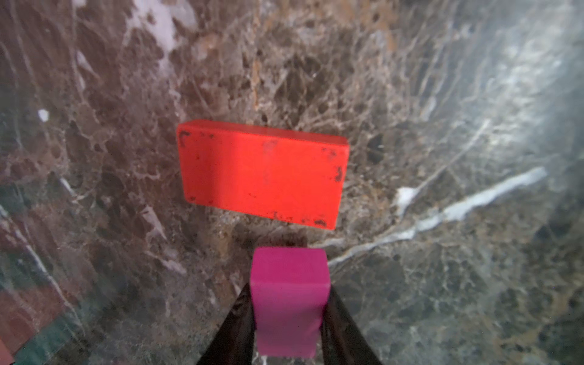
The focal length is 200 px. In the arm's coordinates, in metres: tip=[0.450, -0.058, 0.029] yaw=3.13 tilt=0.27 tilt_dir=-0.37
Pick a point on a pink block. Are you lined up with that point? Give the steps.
Pink block: pixel (290, 276)
Spot straight below the gripper: (287, 292)
Offset right in the image ≈ 0.005 m
Offset up in the image ≈ 0.022 m
Image right, in the arm's axes = (cos(yaw), sin(yaw)) = (cos(3.13), sin(3.13)) = (-1.000, 0.012)
Image up, in the arm's axes = (-sin(yaw), cos(yaw)) = (-0.012, -1.000)
Move = offset right × image right + offset up × image up = 0.005 × (-1.000, 0.012) + 0.022 × (-0.012, -1.000) = (-0.005, -0.022) m
Target = tip + move = (0.450, -0.058) + (-0.005, -0.022) = (0.445, -0.080) m
Distance to move = √((-0.005)² + (-0.022)²) = 0.023 m
Lined up (within 0.02 m)? 0.023 ≥ 0.02, so no
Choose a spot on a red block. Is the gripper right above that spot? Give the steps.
Red block: pixel (268, 172)
Spot straight below the gripper: (287, 292)
Offset right in the image ≈ -0.006 m
Offset up in the image ≈ 0.057 m
Image right, in the arm's axes = (cos(yaw), sin(yaw)) = (cos(3.13), sin(3.13)) = (-1.000, 0.012)
Image up, in the arm's axes = (-sin(yaw), cos(yaw)) = (-0.012, -1.000)
Move = offset right × image right + offset up × image up = -0.006 × (-1.000, 0.012) + 0.057 × (-0.012, -1.000) = (0.005, -0.057) m
Target = tip + move = (0.450, -0.058) + (0.005, -0.057) = (0.455, -0.115) m
Distance to move = √(0.005² + (-0.057)²) = 0.057 m
Lined up (within 0.02 m)? 0.057 ≥ 0.02, so no
